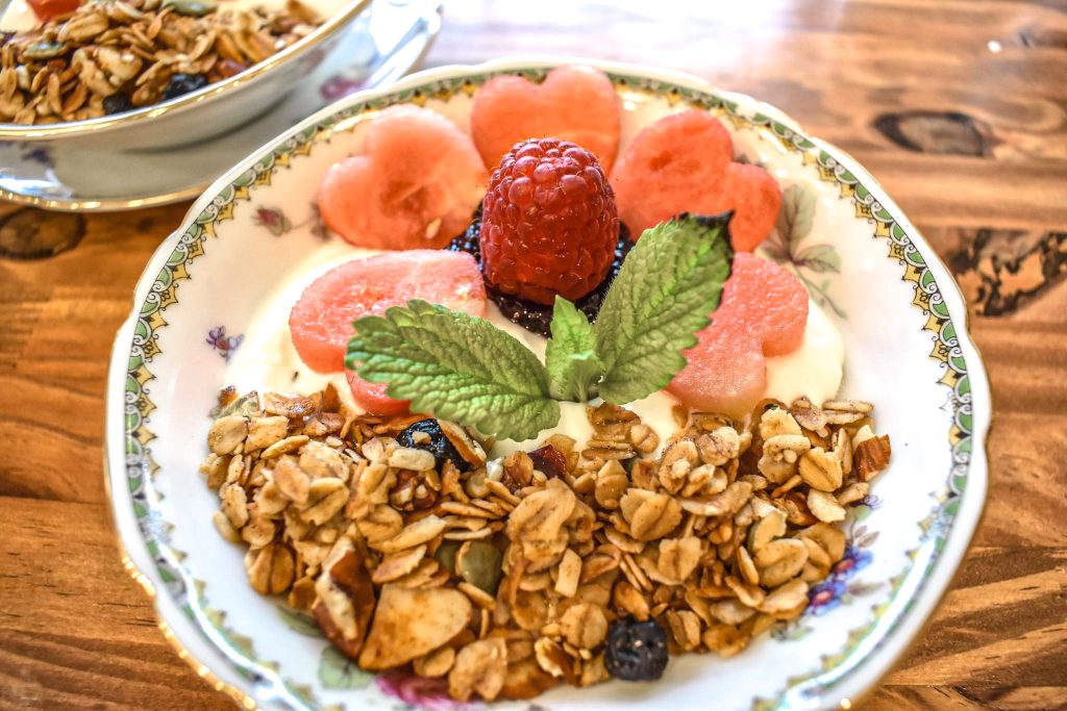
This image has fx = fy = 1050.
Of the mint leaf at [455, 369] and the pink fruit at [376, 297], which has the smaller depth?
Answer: the mint leaf
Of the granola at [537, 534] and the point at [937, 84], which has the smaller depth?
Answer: the granola at [537, 534]
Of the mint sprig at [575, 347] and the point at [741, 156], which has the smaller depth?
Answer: the mint sprig at [575, 347]
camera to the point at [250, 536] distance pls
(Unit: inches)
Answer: about 7.1 inches
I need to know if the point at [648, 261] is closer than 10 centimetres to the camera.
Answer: no
